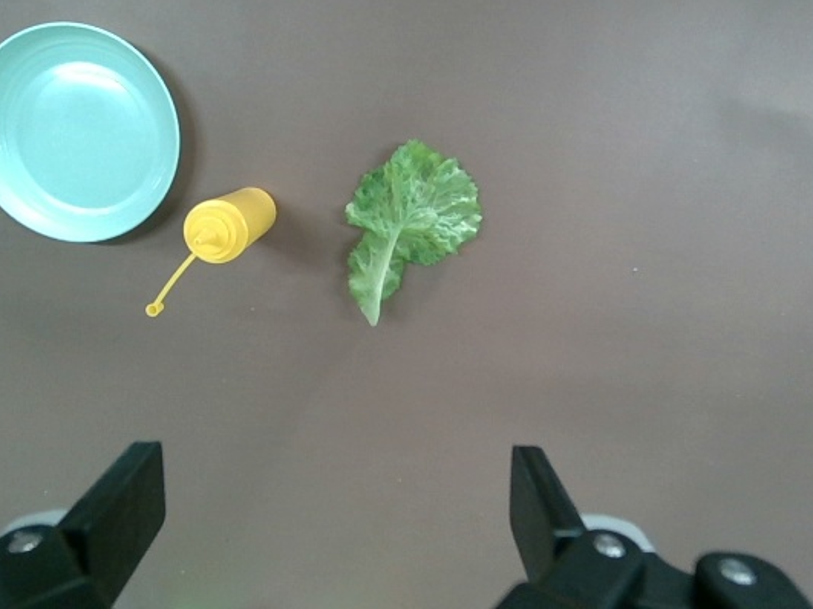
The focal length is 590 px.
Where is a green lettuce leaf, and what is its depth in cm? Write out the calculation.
Location: (417, 207)
Edge pixels: (350, 267), (461, 169)
Apparent span = sqrt((461 - 350)^2 + (267 - 169)^2) = 148 px
Physical span ≈ 14.1 cm
Depth = focal length * physical span / apparent span = 590 * 14.1 / 148 = 56.2 cm
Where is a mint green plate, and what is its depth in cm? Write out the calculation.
Location: (74, 138)
Edge pixels: (71, 23), (71, 240)
Apparent span = 240 - 23 = 217 px
Physical span ≈ 19.9 cm
Depth = focal length * physical span / apparent span = 590 * 19.9 / 217 = 54.1 cm
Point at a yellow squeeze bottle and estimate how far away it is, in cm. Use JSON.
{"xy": [222, 225], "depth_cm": 42.9}
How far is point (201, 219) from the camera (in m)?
0.43
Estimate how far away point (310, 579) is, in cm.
64.6
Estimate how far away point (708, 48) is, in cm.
54.4
